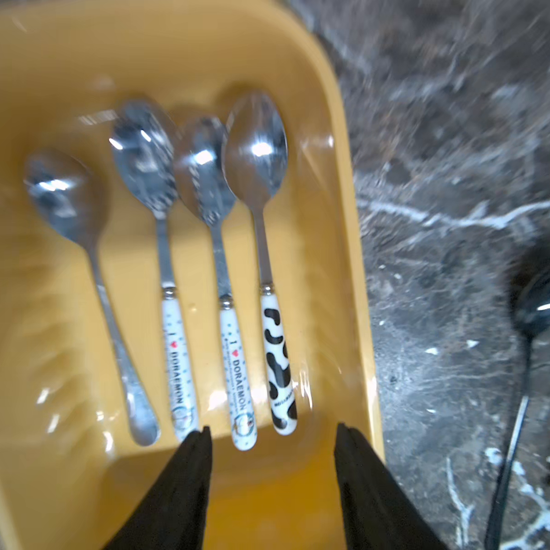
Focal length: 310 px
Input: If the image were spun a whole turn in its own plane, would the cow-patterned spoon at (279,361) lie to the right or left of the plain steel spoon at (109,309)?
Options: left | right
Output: right
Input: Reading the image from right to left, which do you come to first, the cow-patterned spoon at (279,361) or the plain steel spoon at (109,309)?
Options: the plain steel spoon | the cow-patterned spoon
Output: the cow-patterned spoon
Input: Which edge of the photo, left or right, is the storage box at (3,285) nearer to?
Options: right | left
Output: left
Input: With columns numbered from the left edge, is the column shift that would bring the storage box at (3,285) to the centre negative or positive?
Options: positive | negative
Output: positive
